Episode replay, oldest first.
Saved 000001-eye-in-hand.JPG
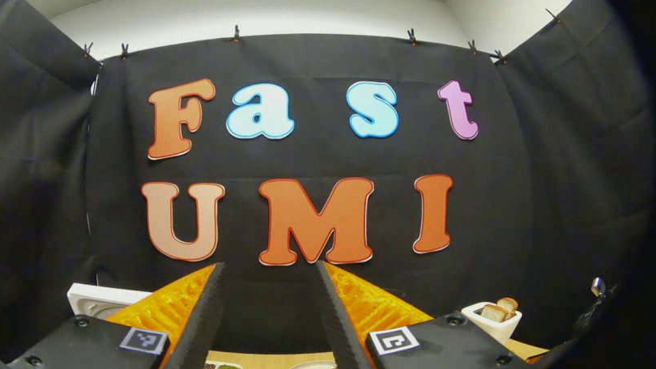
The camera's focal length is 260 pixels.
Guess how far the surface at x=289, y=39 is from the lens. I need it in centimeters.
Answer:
93.1
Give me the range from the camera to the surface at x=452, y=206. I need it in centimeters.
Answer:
88.7
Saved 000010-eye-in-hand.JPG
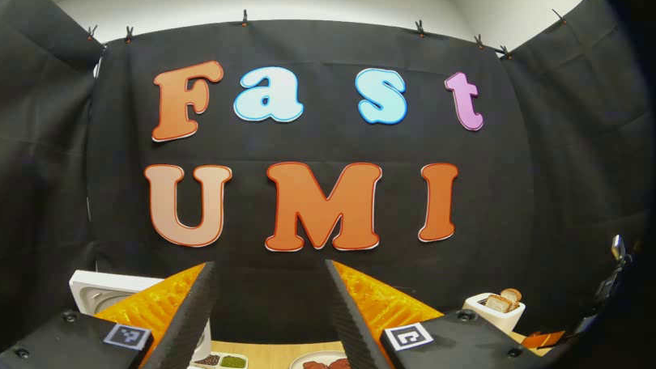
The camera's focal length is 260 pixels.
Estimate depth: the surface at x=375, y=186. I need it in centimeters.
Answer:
86.3
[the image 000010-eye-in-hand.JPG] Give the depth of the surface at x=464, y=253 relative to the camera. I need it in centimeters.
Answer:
89.1
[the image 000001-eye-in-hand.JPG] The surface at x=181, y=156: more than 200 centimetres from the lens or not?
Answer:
No
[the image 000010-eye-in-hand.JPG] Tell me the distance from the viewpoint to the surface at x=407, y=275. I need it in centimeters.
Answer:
86.7
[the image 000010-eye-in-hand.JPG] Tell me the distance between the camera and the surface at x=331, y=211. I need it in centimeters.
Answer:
84.8
